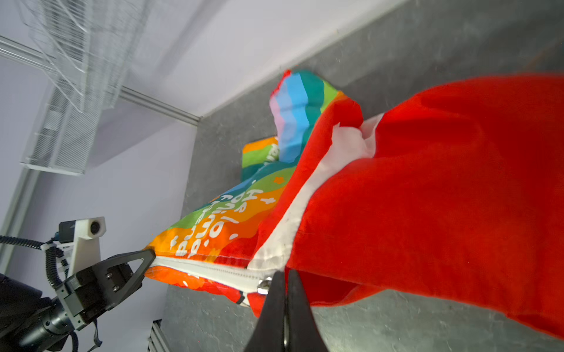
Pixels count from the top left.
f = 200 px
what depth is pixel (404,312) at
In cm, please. 21.7 cm
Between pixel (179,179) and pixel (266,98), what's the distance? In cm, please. 53.7 cm
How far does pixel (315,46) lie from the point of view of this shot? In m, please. 0.403 m
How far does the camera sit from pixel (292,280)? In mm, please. 84 mm
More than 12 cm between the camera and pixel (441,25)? yes
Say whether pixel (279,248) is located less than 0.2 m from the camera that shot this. yes
